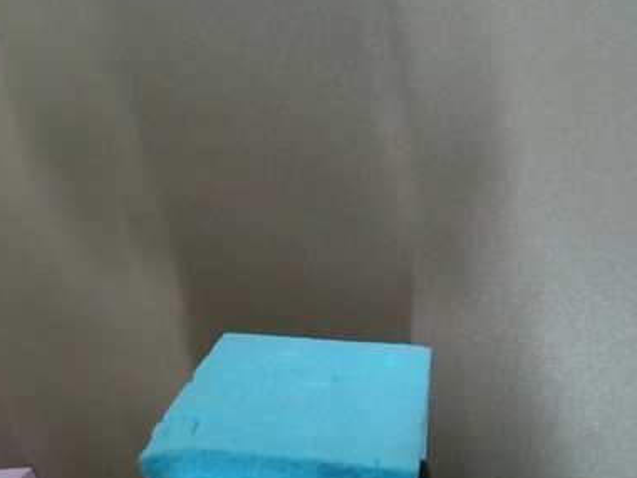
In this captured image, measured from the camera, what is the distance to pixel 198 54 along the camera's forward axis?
196 mm

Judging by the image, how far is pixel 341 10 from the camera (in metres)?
0.18

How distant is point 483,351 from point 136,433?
0.417 feet

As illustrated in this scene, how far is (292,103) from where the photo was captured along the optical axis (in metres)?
0.19

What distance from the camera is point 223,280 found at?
8.35 inches

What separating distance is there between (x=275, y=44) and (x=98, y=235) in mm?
86

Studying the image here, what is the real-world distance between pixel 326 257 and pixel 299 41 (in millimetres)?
65

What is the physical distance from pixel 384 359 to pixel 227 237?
0.232ft

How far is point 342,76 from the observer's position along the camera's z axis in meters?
0.19

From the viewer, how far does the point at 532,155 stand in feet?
0.60

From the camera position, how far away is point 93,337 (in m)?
0.23

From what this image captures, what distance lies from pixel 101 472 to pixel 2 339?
6.1 cm

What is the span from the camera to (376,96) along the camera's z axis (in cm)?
18.9

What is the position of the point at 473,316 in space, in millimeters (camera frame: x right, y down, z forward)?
(48, 24, 199)

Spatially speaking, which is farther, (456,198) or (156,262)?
(156,262)

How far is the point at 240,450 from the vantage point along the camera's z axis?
123 mm

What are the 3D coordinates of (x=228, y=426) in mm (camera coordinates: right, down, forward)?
(-18, 38, 131)

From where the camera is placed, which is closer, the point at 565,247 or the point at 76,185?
the point at 565,247

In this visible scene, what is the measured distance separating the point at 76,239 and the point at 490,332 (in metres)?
0.14

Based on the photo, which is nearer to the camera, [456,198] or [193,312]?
[456,198]

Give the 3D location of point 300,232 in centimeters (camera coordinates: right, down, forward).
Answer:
(-0.5, -0.2, 20.3)
